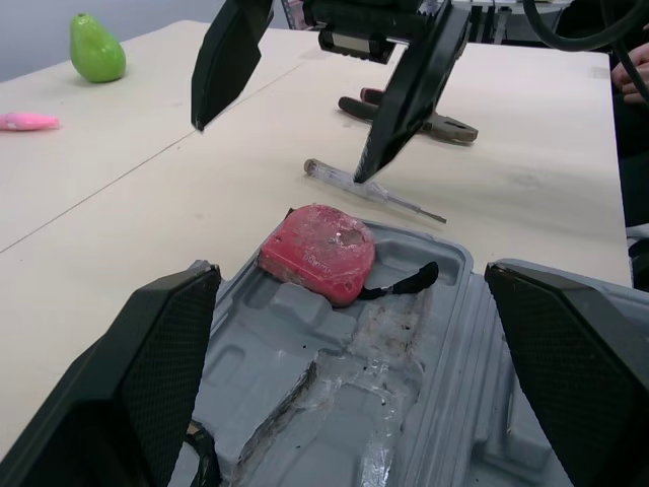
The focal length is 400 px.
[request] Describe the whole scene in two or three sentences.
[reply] A robot's dark gripper fingers reach over a pale tabletop with an open grey plastic tool case in the foreground. A worn red tape measure with a black strap sits in the case, and a clear-handled screwdriver and a pair of pliers lie on the table beyond it. A green pear and a bright pink object are off to the left, and part of a person's hand shows at the right edge.
[request] Compared to 30 millimetres, is the red tape measure seen at <316, 251> wider?
[reply] yes
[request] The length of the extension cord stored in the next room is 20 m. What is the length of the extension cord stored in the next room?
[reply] 20 m
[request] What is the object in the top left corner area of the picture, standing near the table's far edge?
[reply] It is a green pear, possibly a toy or artificial one.
[request] Which one's nearer, the pliers seen at <458, 130> or the red tape measure seen at <316, 251>?
[reply] the red tape measure
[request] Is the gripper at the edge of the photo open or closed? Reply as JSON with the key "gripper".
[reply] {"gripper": "open"}
